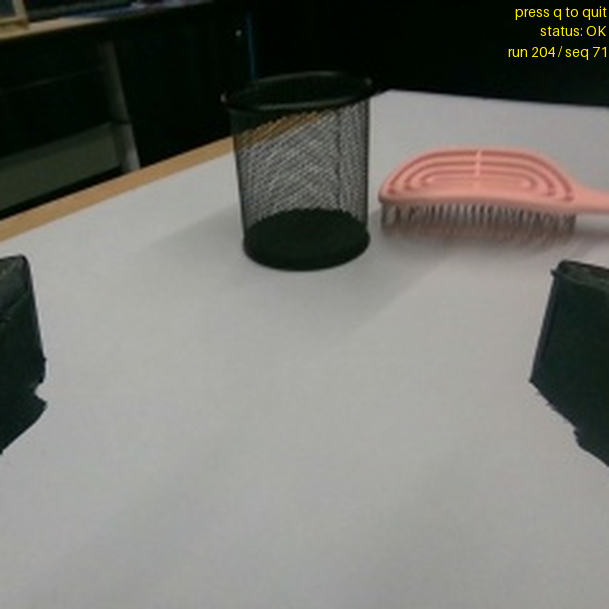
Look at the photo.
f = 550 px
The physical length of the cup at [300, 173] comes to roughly 13 cm.
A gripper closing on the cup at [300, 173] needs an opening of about 8 cm.
